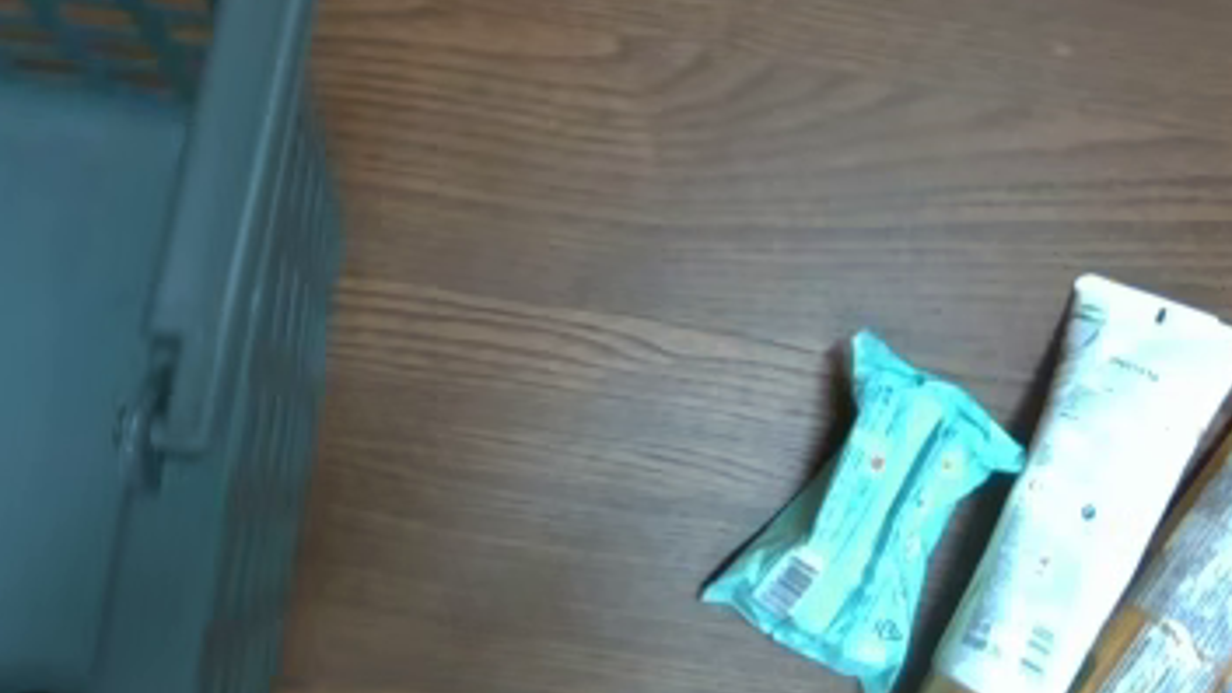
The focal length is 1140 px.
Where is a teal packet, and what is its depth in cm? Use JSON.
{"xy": [820, 582], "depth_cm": 44.0}
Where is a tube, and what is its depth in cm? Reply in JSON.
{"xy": [1156, 355], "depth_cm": 46.6}
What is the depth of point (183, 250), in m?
0.190
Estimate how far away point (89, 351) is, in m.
0.439
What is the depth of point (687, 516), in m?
0.468
